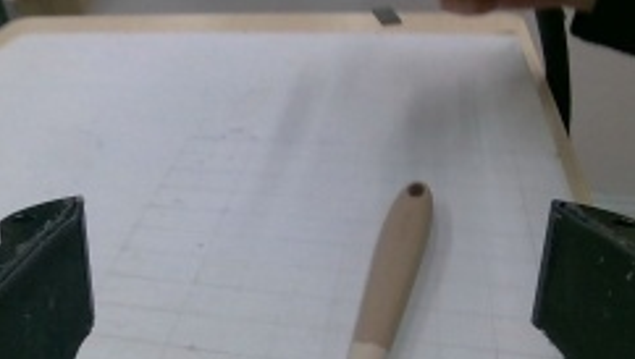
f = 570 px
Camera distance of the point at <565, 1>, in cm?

40.6 centimetres

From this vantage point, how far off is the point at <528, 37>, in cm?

52.3 centimetres

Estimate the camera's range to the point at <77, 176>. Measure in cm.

36.2 centimetres

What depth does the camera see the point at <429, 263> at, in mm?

293 millimetres

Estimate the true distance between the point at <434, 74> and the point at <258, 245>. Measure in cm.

23.6 centimetres

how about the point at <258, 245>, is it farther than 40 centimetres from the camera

no

